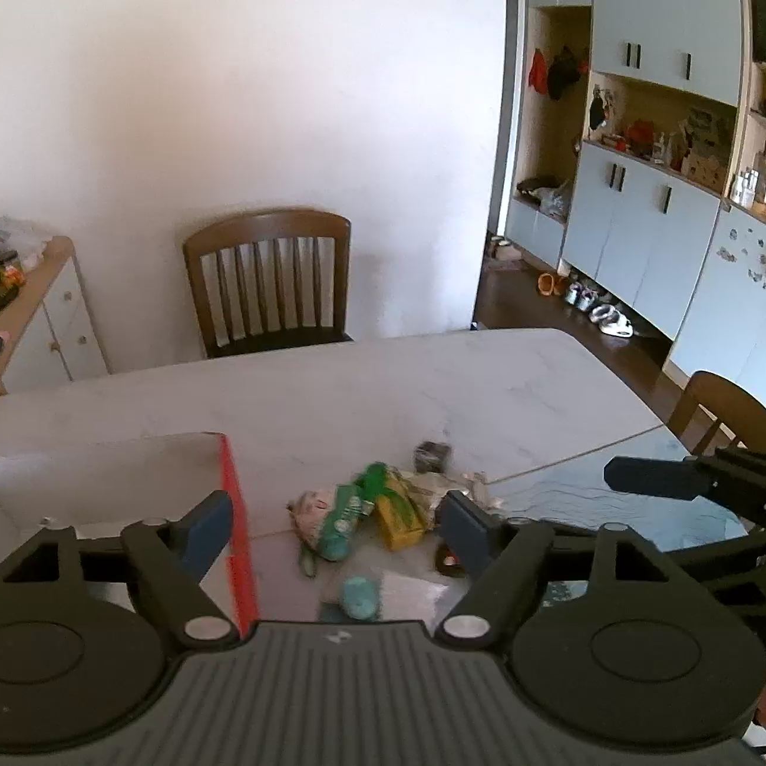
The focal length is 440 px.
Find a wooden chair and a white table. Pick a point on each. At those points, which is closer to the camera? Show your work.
Wooden chair: at (272, 283), depth ≈ 119.4 cm
White table: at (402, 377), depth ≈ 59.3 cm
Depths: 59.3 < 119.4
Answer: white table
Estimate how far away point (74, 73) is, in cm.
71.4
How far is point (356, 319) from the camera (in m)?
1.42
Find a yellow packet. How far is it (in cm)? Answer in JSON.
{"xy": [402, 519], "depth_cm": 38.8}
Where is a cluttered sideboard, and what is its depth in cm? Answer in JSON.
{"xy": [19, 319], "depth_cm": 69.9}
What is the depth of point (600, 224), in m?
2.02
